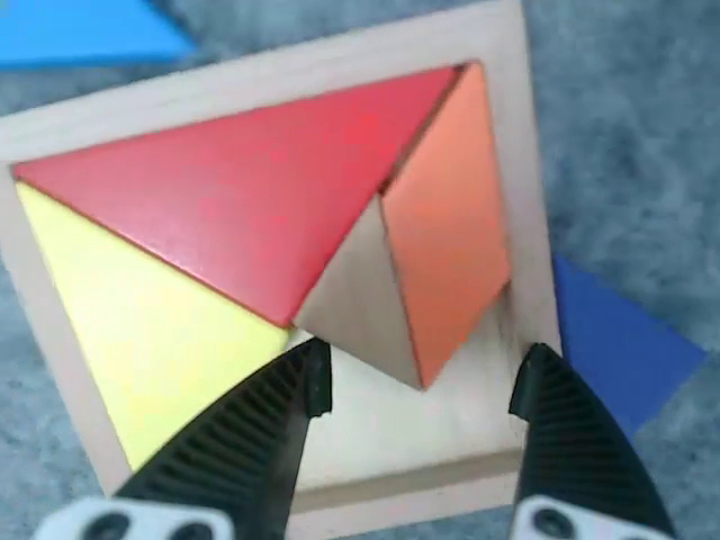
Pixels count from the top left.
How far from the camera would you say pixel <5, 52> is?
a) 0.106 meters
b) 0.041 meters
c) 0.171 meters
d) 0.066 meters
a) 0.106 meters
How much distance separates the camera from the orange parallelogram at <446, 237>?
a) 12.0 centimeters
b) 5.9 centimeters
a) 12.0 centimeters
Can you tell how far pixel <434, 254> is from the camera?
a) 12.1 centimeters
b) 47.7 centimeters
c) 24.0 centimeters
a) 12.1 centimeters
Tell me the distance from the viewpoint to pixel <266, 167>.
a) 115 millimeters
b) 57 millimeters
a) 115 millimeters
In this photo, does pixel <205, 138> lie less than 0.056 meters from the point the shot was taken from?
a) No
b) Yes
a) No
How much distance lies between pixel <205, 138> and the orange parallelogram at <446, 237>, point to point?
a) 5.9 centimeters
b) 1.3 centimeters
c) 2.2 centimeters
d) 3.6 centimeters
a) 5.9 centimeters
